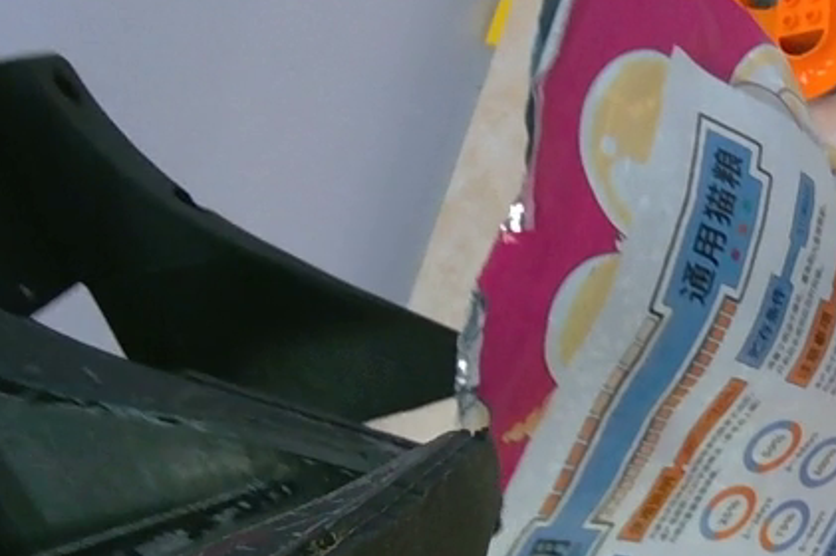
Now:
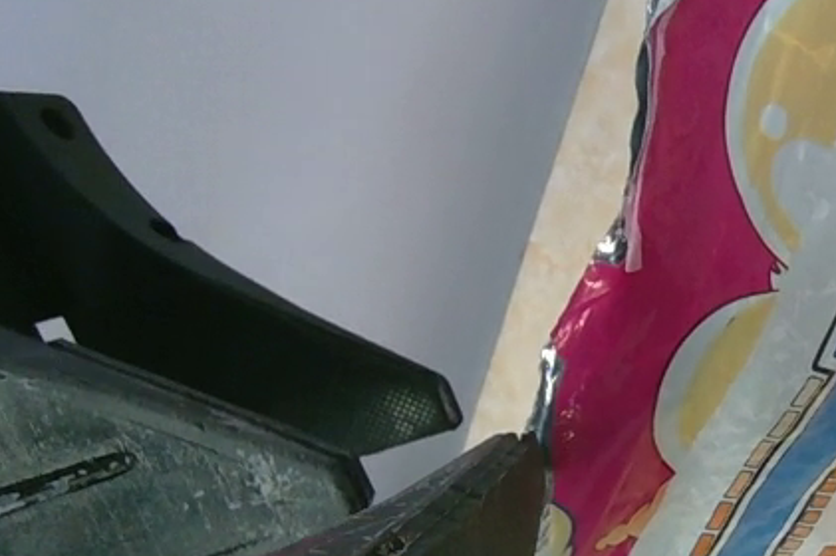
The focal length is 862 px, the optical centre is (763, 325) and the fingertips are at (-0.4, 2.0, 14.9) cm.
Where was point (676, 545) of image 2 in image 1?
[557, 449]
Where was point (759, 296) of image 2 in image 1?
[609, 255]
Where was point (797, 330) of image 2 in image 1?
[636, 282]
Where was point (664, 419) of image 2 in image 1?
[551, 341]
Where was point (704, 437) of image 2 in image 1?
[577, 359]
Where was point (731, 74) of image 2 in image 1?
[581, 115]
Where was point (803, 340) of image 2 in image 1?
[641, 290]
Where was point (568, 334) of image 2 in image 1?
[488, 271]
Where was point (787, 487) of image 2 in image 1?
[635, 408]
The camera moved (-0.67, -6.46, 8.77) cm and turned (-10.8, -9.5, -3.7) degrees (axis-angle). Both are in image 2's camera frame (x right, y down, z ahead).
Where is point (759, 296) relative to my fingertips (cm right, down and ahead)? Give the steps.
Match in image 1: (609, 255)
Lens distortion: small
Corrected for the turn = (609, 255) rotated by (10.8, 9.5, 3.7) degrees = (761, 84)
Parallax in y = 84 - 296 = -212 px
Pixels from centre = 84 - 325 = -241 px
Depth = (focal length * move down - pixels from centre * move ahead) / parallax = (862 * (-6.46) - (-241) * 8.77) / (-212) = (-5568.52 - (-2113.57)) / (-212) = -3454.95 / (-212) = 16.3 cm
Right of the camera = (x - centre x) * depth / focal length = (759 - 763) * 16.3 / 862 = -0.1 cm
Down from the camera = (y - centre y) * depth / focal length = (296 - 325) * 16.3 / 862 = -0.5 cm
From the fingertips = (right, down, depth) - fingertips = (-0.1, -0.5, 16.3) - (-0.4, 2.0, 14.9) = (0.3, -2.5, 1.4) cm
Between the fingers? no
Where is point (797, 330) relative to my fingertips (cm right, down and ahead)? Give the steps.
Match in image 1: (636, 282)
Lens distortion: small
Corrected for the turn = (636, 282) rotated by (10.8, 9.5, 3.7) degrees = (787, 113)
Parallax in y = 113 - 330 = -217 px
Pixels from centre = 113 - 325 = -212 px
Depth = (focal length * move down - pixels from centre * move ahead) / parallax = (862 * (-6.46) - (-212) * 8.77) / (-217) = (-5568.52 - (-1859.24)) / (-217) = -3709.28 / (-217) = 17.1 cm
Right of the camera = (x - centre x) * depth / focal length = (797 - 763) * 17.1 / 862 = 0.7 cm
Down from the camera = (y - centre y) * depth / focal length = (330 - 325) * 17.1 / 862 = 0.1 cm
From the fingertips = (right, down, depth) - fingertips = (0.7, 0.1, 17.1) - (-0.4, 2.0, 14.9) = (1.1, -1.9, 2.2) cm
Between the fingers? no
